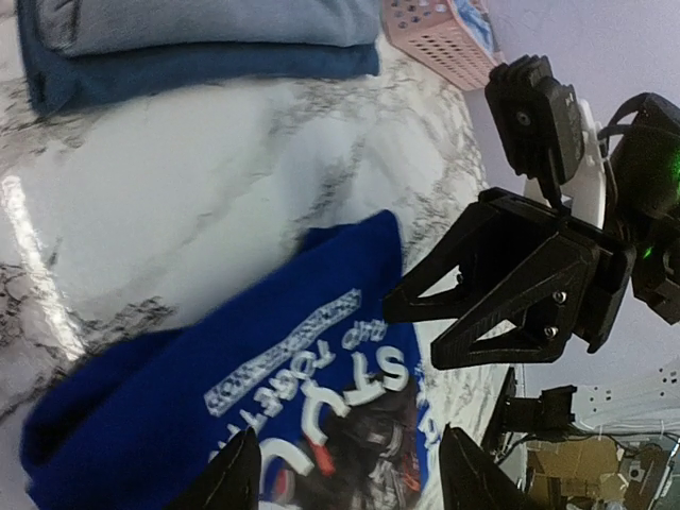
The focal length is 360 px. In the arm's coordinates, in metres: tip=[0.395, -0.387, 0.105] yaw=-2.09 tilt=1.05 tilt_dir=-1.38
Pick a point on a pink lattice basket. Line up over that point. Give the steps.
Pink lattice basket: pixel (436, 37)
Where the gripper would land: (237, 415)
Error right in the image: about 0.204 m
Error up in the image: about 0.328 m
Image right, in the arm's axes = (cos(yaw), sin(yaw)) = (cos(-2.09), sin(-2.09)) = (-0.496, -0.868)
Image up, in the arm's axes = (-sin(yaw), cos(yaw)) = (0.868, -0.496)
Move = error right * image right + error up * image up = 0.204 * (-0.496, -0.868) + 0.328 * (0.868, -0.496) = (0.184, -0.340) m
New position = tip + move = (0.395, -0.387) + (0.184, -0.340) = (0.579, -0.727) m
Distance to move = sqrt(0.184^2 + (-0.340)^2) = 0.387 m
Lined up already (within 0.02 m)? 0.387 >= 0.02, so no
